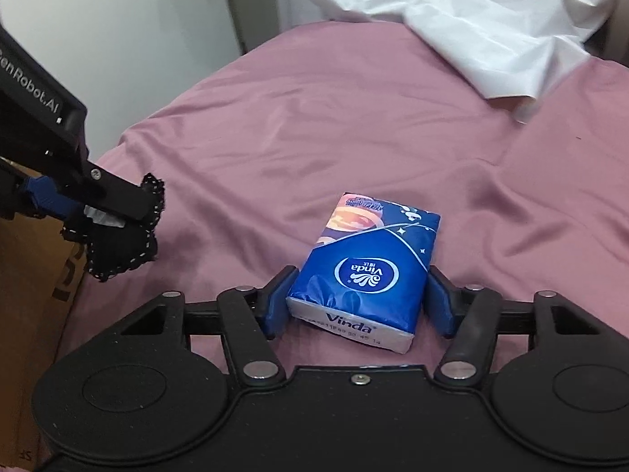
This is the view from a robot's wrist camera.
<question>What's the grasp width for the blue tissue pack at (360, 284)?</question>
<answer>0.044 meters.</answer>
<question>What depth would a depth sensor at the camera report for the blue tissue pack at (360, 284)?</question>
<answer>0.114 meters.</answer>
